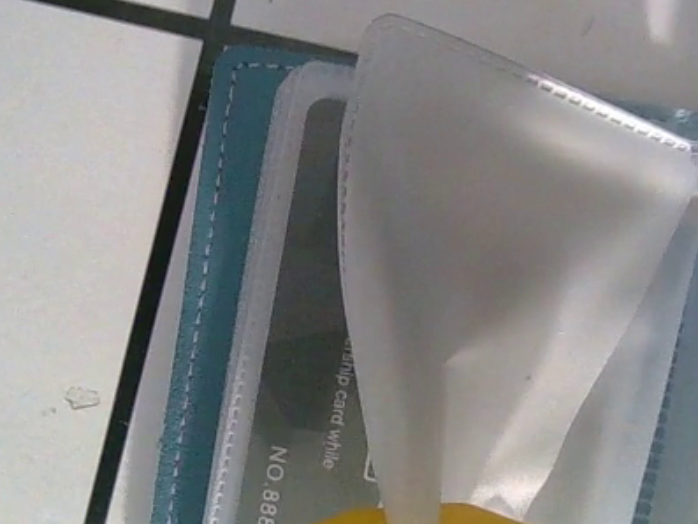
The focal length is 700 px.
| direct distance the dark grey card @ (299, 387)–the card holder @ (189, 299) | 2.5 centimetres |
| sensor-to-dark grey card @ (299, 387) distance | 11.5 centimetres |
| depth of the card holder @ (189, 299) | 12.3 centimetres |
